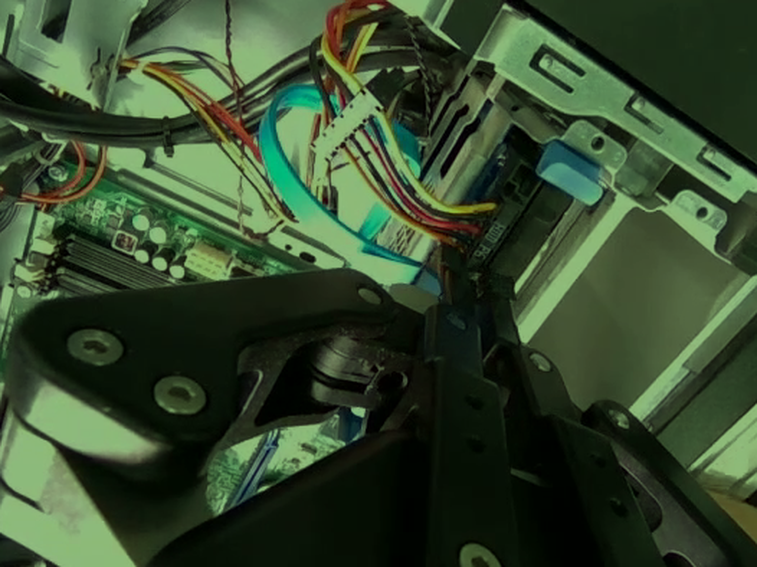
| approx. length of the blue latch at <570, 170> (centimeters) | 1.9 |
